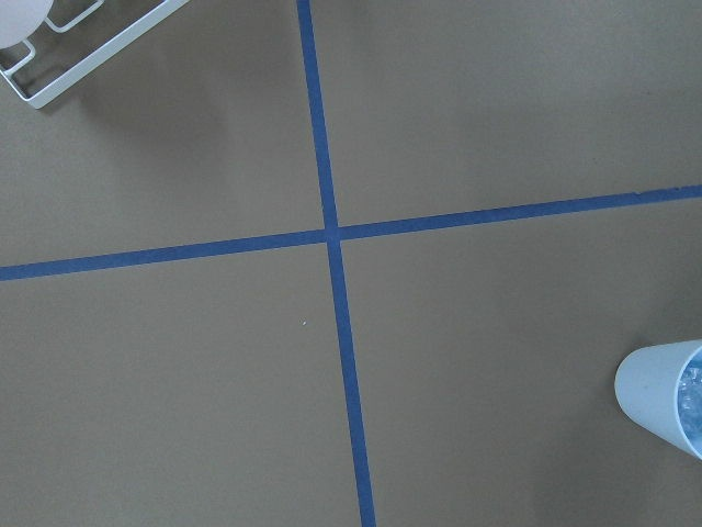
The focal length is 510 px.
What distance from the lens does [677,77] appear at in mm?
397

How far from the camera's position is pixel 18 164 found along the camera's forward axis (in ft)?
1.225

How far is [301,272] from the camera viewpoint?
374 millimetres

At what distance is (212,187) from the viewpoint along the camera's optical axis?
377mm

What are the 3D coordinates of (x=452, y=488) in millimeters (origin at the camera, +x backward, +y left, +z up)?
(-364, -72, -158)

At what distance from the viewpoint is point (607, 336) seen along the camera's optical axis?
0.377 m

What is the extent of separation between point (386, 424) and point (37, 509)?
0.823ft

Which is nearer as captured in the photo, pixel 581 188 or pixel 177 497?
pixel 177 497

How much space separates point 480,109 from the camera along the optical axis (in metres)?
0.389

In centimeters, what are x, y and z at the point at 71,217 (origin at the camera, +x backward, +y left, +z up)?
(-37.1, 20.4, 3.5)

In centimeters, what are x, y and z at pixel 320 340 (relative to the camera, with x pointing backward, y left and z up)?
(-37.0, 2.2, -5.4)

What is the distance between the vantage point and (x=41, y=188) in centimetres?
37.2

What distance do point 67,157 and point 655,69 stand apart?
45.3 cm

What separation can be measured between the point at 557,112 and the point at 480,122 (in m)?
0.060

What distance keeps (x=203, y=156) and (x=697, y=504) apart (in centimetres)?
44.3

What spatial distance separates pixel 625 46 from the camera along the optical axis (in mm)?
398

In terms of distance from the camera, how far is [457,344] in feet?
1.224

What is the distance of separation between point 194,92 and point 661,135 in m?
0.359

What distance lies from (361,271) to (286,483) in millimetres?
159
